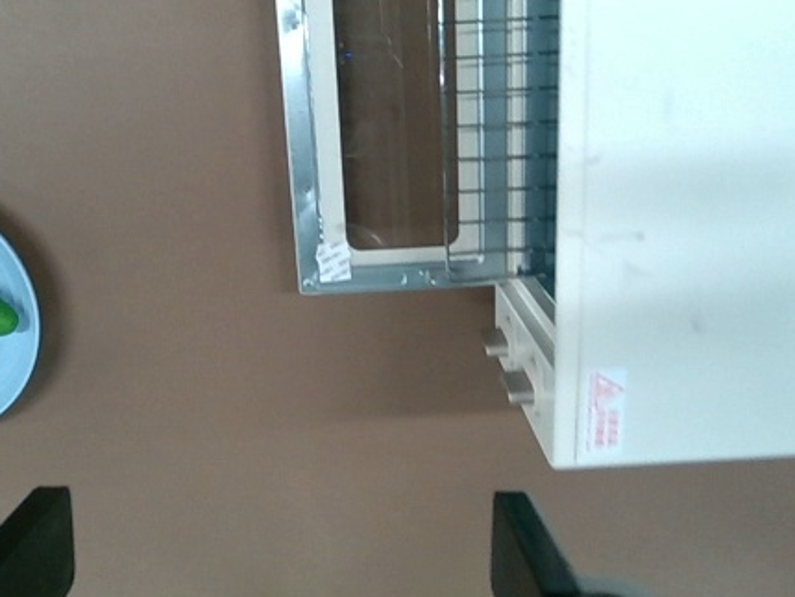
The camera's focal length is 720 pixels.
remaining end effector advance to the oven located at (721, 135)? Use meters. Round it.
0.22

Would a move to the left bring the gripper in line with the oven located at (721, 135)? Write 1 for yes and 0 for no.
0

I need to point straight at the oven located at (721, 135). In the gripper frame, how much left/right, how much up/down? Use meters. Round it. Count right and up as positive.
0.20, 0.08

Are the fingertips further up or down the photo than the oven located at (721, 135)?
down

